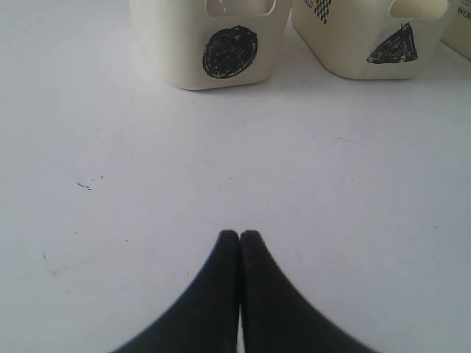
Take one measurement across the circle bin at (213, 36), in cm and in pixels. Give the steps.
Physical span ≈ 18.4 cm
Edge pixels: (143, 44), (280, 44)
Span in pixels = 280 - 143 = 137 px
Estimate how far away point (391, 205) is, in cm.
36.3
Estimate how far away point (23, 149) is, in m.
0.358
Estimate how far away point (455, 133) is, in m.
0.477
